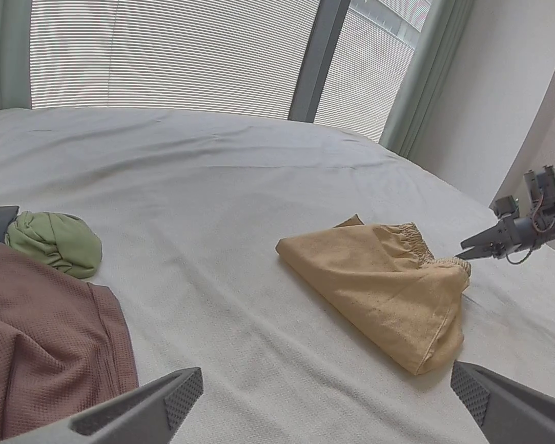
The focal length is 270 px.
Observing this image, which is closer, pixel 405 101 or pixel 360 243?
pixel 360 243

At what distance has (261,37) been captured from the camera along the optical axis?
122.1cm

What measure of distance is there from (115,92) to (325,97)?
1117 mm

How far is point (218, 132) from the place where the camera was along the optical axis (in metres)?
0.88

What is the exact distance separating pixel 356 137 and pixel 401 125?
1.827 ft

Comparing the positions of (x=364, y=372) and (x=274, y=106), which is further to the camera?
(x=274, y=106)

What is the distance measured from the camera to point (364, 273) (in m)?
0.31

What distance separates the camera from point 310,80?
1415mm

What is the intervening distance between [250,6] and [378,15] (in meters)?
0.81

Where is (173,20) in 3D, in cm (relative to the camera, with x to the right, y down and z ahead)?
(-47.9, -87.1, 98.6)

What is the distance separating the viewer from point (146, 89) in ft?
3.58

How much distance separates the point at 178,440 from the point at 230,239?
27.0 cm

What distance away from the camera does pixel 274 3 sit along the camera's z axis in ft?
3.75

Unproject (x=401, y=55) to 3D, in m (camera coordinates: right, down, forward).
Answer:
(0.819, -1.180, 1.549)

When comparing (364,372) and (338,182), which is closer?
(364,372)

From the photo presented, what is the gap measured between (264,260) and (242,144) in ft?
1.73

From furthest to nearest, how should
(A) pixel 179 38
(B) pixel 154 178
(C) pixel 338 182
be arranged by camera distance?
1. (A) pixel 179 38
2. (C) pixel 338 182
3. (B) pixel 154 178

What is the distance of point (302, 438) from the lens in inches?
7.11

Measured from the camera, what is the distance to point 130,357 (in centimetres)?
21.1

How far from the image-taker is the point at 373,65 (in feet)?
4.96

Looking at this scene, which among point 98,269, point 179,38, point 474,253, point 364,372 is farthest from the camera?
point 179,38

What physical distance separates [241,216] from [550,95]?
2330 millimetres

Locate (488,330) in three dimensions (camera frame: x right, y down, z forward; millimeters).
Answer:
(328, 172, 316)
